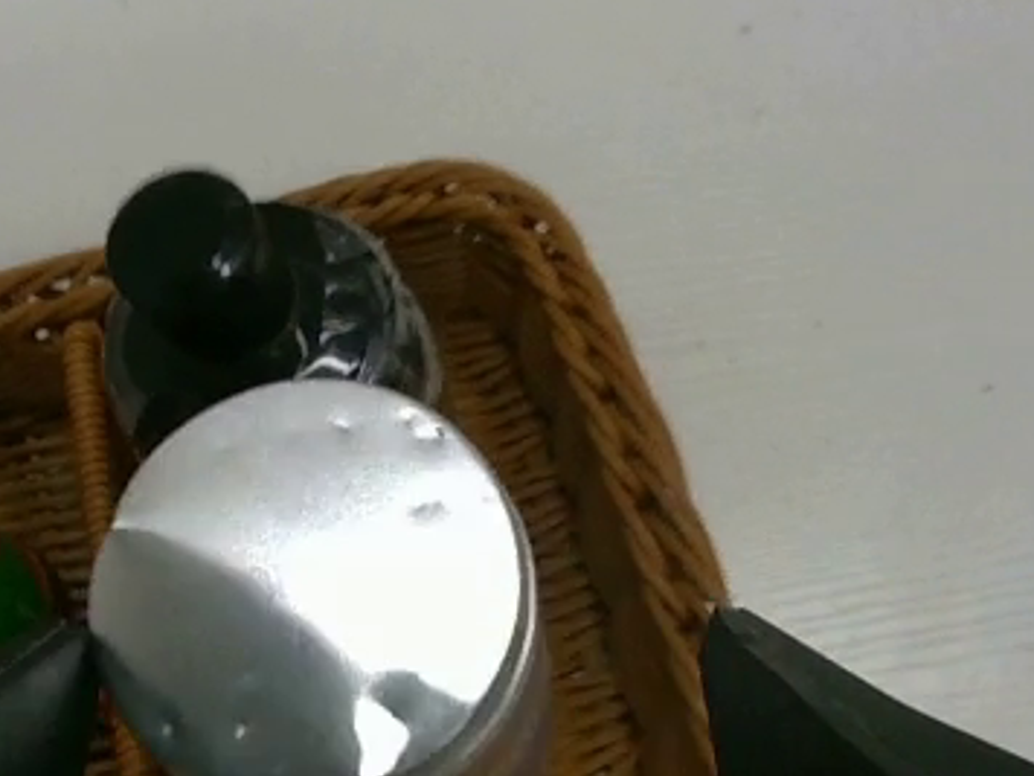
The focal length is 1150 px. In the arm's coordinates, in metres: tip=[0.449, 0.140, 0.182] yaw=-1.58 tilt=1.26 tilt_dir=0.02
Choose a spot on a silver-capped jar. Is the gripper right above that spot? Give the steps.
Silver-capped jar: at (318, 603)
Spot straight below the gripper: (396, 643)
Gap right in the image ≈ -0.009 m
Gap up in the image ≈ 0.003 m
Image right, in the arm's axes = (cos(yaw), sin(yaw)) = (cos(-1.58), sin(-1.58)) = (-0.009, -1.000)
Image up, in the arm's axes = (-sin(yaw), cos(yaw)) = (1.000, -0.009)
Move = gap right × image right + gap up × image up = -0.009 × (-0.009, -1.000) + 0.003 × (1.000, -0.009) = (0.003, 0.009) m
Target = tip + move = (0.449, 0.140) + (0.003, 0.009) = (0.452, 0.149) m
Length of the move = √(0.003² + 0.009²) = 0.009 m
Lined up (within 0.02 m)? 0.009 < 0.02, so yes
